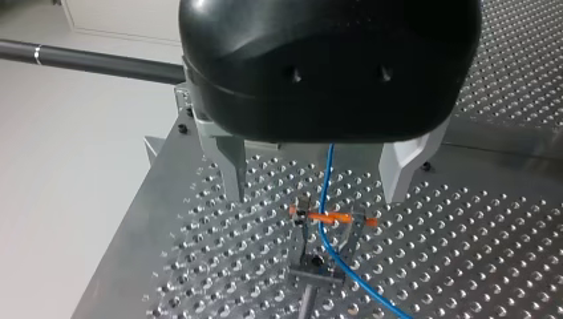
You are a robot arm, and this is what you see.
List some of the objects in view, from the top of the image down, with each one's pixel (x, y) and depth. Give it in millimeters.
black metal pole: [17, 51]; 598 mm
metal clamp fixture: [311, 270]; 206 mm

